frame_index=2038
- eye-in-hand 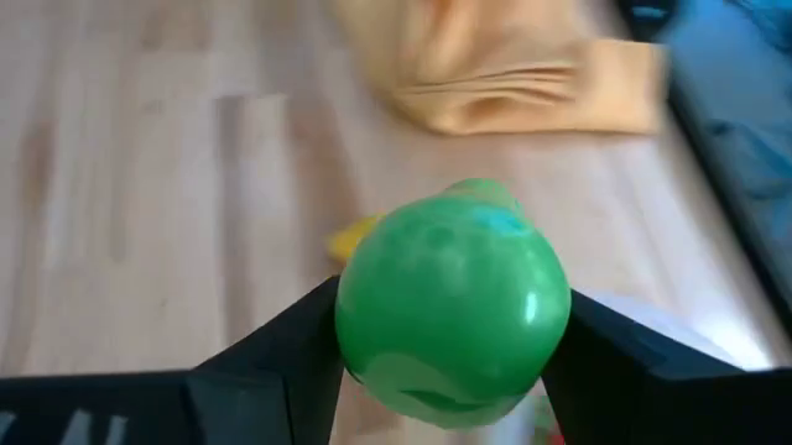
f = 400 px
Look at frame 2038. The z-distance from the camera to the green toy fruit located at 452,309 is 7 centimetres.
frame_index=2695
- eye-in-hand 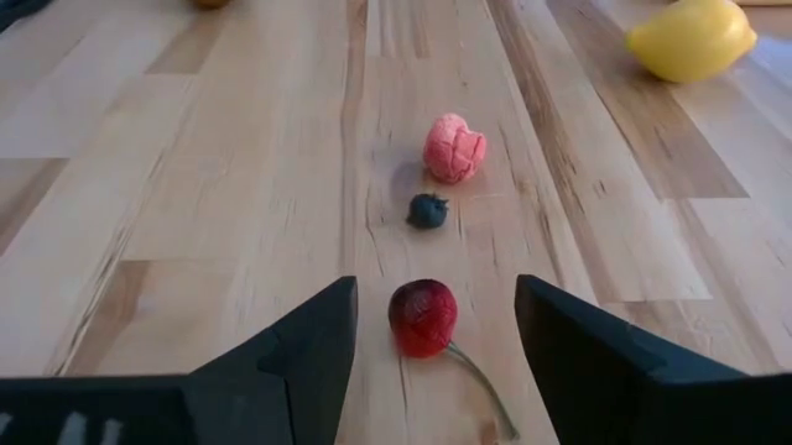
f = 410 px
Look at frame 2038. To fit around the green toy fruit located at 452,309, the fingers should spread 5 centimetres.
